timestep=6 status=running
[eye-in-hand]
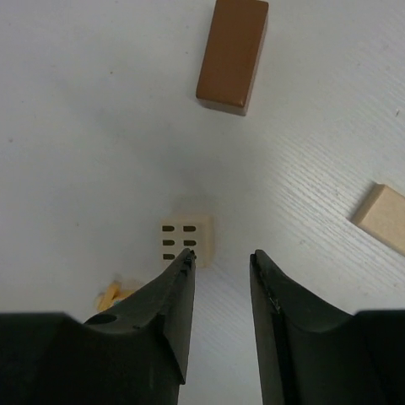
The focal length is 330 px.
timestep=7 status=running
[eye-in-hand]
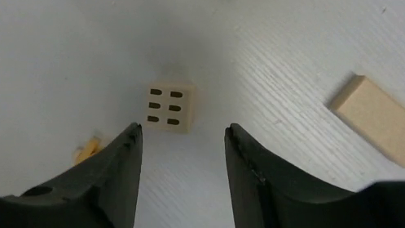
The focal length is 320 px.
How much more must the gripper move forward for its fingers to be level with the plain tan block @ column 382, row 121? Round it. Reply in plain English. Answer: The along-axis distance from the fingertips to the plain tan block @ column 382, row 121 works out to 0.03 metres.
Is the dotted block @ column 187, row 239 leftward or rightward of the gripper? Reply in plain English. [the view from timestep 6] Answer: For alignment with the dotted block @ column 187, row 239, the direction of travel is left.
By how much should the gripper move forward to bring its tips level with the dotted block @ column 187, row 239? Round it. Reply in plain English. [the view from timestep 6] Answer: Along where the gripper points, the separation between its tips and the dotted block @ column 187, row 239 is 0.03 metres.
